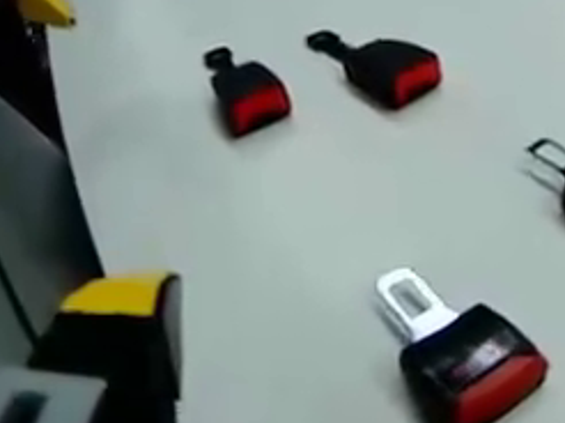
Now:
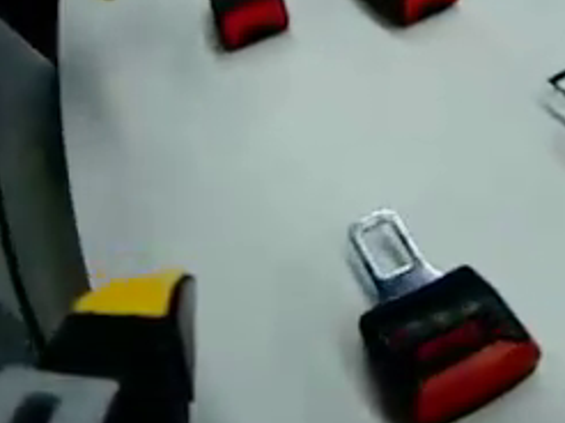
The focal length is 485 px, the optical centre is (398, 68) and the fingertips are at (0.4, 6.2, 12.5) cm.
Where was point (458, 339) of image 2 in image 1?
[481, 359]
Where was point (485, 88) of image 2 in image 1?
[473, 159]
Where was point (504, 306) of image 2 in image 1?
[515, 330]
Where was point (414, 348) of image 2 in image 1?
[447, 370]
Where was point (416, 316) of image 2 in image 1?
[445, 345]
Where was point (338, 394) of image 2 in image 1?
[382, 417]
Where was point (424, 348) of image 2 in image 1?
[455, 369]
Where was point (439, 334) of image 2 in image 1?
[466, 357]
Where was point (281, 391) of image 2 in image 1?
[333, 422]
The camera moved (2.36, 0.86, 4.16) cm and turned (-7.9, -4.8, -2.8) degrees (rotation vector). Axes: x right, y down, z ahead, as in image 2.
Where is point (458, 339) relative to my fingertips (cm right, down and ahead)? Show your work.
Match in image 1: (481, 359)
Lens distortion: too large to triangulate
Depth ≈ 13.4 cm
Right of the camera ≈ 1.9 cm
Down from the camera ≈ 8.5 cm
Offset = (right, down, depth) - fingertips = (1.9, 8.5, 13.4) - (0.4, 6.2, 12.5) = (1.5, 2.3, 0.9) cm
Would closing now pinch that exact spot? no
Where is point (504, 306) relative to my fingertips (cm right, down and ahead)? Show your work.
Match in image 1: (515, 330)
Lens distortion: too large to triangulate
Depth ≈ 14.2 cm
Right of the camera ≈ 3.4 cm
Down from the camera ≈ 7.8 cm
Offset = (right, down, depth) - fingertips = (3.4, 7.8, 14.2) - (0.4, 6.2, 12.5) = (3.0, 1.6, 1.7) cm
Would closing now pinch that exact spot? no
